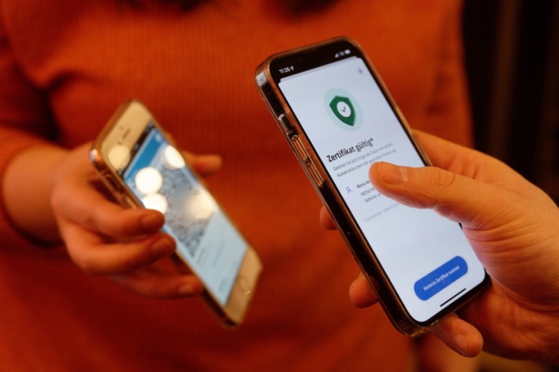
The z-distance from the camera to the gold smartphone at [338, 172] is 12 inches.
